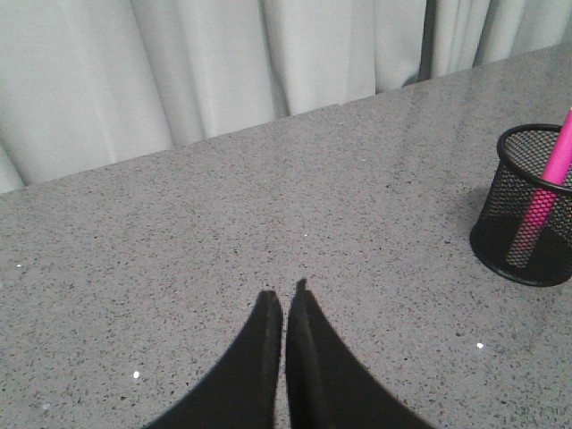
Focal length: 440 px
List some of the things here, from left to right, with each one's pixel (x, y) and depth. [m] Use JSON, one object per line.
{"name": "white curtain", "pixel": [85, 84], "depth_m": 0.430}
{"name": "black mesh pen holder", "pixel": [522, 232], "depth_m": 0.328}
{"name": "pink marker", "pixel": [559, 161], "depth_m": 0.323}

